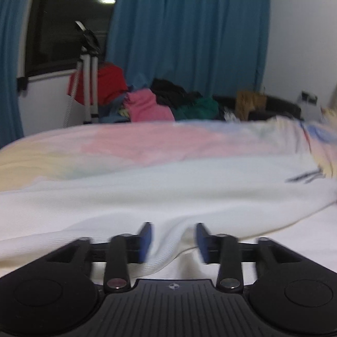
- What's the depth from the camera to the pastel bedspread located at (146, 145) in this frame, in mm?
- 463 mm
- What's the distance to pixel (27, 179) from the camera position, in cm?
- 30.9 cm
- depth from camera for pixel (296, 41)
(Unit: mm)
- 1189 mm
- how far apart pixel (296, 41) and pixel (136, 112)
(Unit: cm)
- 161.9 cm
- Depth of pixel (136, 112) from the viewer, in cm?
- 124.2 cm
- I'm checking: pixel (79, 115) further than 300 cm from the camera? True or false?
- False
